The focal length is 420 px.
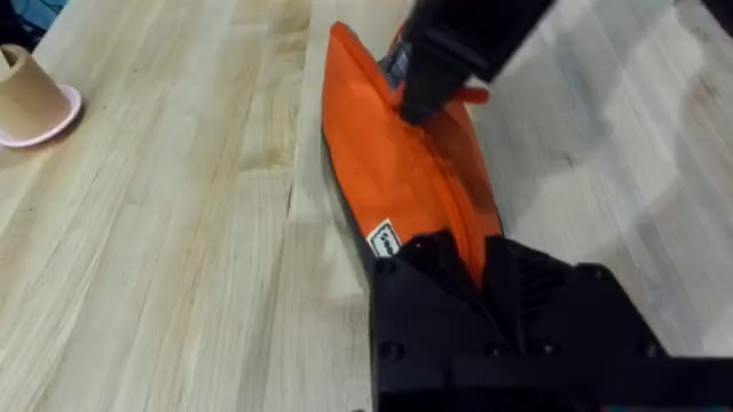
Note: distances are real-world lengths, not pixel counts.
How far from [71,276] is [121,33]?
30.4cm

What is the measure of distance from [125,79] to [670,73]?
19.82 inches

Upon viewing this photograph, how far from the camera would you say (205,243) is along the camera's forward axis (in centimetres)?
30.3

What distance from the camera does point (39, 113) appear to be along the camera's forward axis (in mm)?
363

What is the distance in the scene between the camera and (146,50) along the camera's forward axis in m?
0.44

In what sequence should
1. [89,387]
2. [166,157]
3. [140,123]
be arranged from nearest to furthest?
[89,387] < [166,157] < [140,123]

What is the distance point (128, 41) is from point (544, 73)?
431mm

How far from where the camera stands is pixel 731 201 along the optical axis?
27.9cm

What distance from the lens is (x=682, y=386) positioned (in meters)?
0.11

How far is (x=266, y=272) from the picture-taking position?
0.933 feet

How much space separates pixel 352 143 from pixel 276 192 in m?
0.12

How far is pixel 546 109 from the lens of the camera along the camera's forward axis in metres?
0.34

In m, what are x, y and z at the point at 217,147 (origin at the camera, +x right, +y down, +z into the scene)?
(-0.124, -0.054, 0.355)

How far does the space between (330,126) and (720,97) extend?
31.6cm

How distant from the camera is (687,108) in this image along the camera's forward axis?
0.33m

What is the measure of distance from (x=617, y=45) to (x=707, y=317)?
0.25m

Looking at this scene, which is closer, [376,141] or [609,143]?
[376,141]

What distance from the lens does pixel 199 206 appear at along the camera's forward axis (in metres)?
0.32

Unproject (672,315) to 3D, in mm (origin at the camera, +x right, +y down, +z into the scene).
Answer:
(180, 61, 242)

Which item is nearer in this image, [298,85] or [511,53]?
[511,53]

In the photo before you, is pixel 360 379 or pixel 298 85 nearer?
pixel 360 379

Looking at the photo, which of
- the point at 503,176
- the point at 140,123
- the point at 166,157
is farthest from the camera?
the point at 140,123

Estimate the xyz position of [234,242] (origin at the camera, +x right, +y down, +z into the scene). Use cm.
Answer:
(-9.3, 2.3, 30.0)
